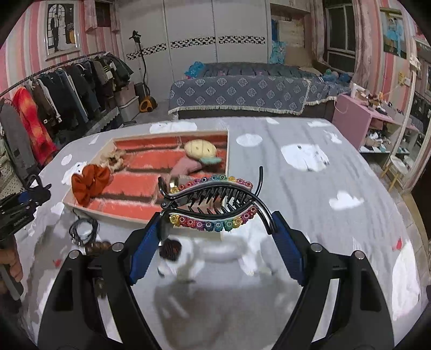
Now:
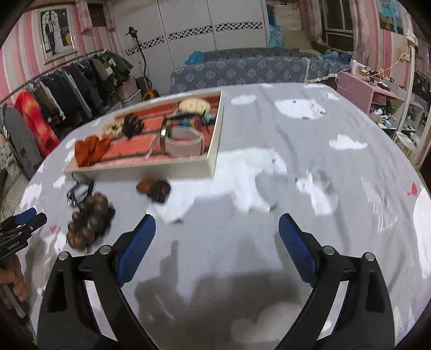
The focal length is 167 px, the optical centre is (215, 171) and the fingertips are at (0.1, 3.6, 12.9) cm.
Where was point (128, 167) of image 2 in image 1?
[137, 222]
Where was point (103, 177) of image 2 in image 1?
[108, 220]
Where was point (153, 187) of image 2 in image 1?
[164, 248]
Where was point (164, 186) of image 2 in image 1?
[175, 246]
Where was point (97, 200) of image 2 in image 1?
[104, 247]
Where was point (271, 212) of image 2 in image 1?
[273, 275]
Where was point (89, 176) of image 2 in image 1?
[91, 216]
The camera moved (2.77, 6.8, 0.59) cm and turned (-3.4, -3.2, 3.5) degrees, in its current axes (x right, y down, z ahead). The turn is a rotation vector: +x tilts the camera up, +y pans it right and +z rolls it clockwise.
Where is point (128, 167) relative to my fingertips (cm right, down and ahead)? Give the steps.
Same point in image 1: (137, 222)
Lens distortion: too large to triangulate
Estimated depth ~ 20.7 cm
Right of the camera ~ -11.9 cm
Down from the camera ~ -0.6 cm
Offset = (right, down, depth) - fingertips = (-11.9, -0.6, 20.7) - (0.1, 3.6, 12.9) = (-12.0, -4.2, 7.8) cm
Is that point where the fingertips would close? no
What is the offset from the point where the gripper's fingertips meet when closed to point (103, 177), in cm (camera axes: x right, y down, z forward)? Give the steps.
Same point in image 1: (108, 220)
Lens distortion: too large to triangulate
Estimated depth ~ 23.2 cm
Right of the camera ~ -18.6 cm
Down from the camera ~ 0.9 cm
Offset = (right, down, depth) - fingertips = (-18.6, 0.9, 23.2) - (0.1, 3.6, 12.9) = (-18.7, -2.7, 10.3) cm
Is that point where the fingertips would close? no
